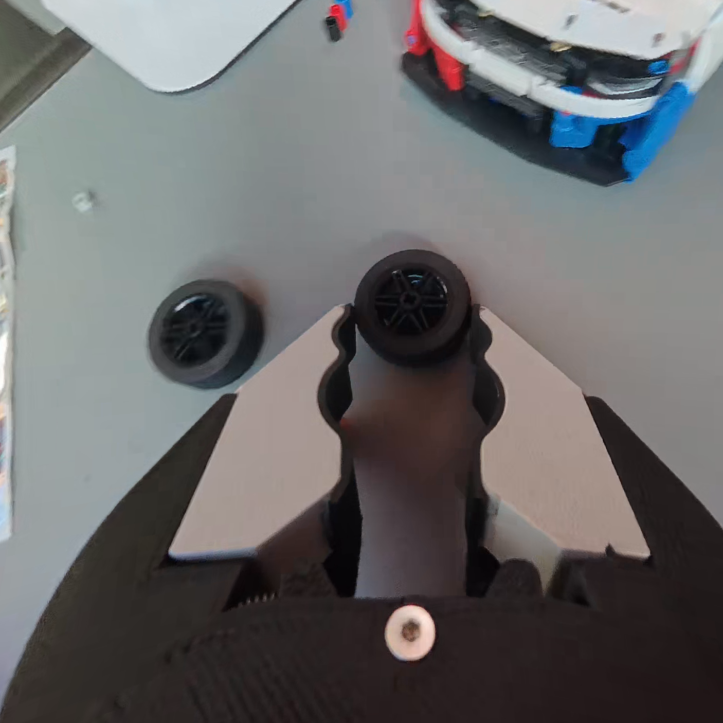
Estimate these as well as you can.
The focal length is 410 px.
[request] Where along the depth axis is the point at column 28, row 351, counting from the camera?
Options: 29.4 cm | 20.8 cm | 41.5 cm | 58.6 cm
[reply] 20.8 cm
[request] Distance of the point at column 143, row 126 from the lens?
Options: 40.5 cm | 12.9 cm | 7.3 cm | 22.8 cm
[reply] 22.8 cm
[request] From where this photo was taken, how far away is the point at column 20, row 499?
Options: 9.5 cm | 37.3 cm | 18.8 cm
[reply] 18.8 cm
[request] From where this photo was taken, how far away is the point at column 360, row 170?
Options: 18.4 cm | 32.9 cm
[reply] 18.4 cm
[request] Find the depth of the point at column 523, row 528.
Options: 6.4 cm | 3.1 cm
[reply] 6.4 cm
